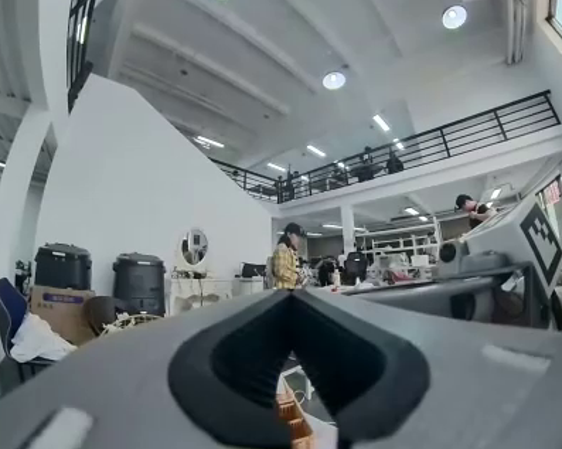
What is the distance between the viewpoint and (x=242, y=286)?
344.5cm

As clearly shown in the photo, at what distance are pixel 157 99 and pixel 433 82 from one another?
8.32 meters

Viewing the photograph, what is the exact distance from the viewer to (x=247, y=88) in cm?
547.0

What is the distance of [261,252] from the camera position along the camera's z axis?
14.284 feet

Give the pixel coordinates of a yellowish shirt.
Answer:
[289,258]

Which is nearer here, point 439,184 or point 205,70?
point 439,184

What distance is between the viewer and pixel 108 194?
2.48 meters

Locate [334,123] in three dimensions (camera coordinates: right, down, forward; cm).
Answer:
(189.4, -346.8, 675.6)

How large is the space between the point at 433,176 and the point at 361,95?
140.74 inches

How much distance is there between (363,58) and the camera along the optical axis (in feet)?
14.17

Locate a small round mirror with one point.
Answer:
(197,245)

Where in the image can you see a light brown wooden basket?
[295, 427]

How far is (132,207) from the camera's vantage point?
2.71 m

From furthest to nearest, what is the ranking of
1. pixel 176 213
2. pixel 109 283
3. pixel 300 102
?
pixel 300 102 > pixel 176 213 > pixel 109 283

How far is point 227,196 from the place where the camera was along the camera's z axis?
3.90m

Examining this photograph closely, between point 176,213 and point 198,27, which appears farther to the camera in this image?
point 198,27

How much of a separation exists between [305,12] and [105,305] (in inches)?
233.21

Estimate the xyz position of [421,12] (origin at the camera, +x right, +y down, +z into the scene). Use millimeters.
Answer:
(3067, -4399, 2650)

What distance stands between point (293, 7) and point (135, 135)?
4.20m

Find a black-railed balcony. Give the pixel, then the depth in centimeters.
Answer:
(455, 133), 361.5 centimeters

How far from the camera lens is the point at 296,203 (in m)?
6.33
